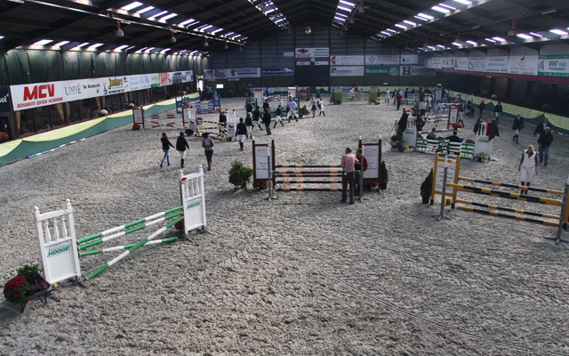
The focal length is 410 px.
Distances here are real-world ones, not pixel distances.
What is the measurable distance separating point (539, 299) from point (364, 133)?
17.5m

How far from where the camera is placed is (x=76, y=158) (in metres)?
19.4

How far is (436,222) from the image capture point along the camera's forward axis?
10.9m

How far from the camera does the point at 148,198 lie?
43.2ft

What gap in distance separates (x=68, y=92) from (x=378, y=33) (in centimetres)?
3389

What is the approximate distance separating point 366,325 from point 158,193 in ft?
30.1

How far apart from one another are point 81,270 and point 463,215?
9.82 metres

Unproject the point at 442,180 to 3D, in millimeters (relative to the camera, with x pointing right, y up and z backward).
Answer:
(4691, -66, -12055)

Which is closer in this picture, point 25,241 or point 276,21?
point 25,241

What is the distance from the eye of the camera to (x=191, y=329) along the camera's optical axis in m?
6.55

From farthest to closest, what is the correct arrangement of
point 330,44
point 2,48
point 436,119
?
point 330,44 → point 436,119 → point 2,48

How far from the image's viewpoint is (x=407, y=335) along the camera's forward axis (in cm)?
632

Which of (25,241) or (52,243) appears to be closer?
(52,243)

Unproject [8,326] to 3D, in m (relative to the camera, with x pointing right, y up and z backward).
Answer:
(-4.56, -2.45, -6.70)

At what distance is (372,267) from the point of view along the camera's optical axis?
852 centimetres

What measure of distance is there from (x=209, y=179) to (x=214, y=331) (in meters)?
9.43

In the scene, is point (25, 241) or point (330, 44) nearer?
point (25, 241)

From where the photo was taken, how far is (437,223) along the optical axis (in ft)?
35.7

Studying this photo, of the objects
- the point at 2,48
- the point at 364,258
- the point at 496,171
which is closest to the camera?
the point at 364,258

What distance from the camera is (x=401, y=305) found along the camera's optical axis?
7121 millimetres

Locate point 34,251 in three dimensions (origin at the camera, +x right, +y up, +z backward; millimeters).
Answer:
(-5853, -1715, -9484)

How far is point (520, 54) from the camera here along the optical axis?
90.3ft

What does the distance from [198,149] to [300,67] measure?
37.0 m
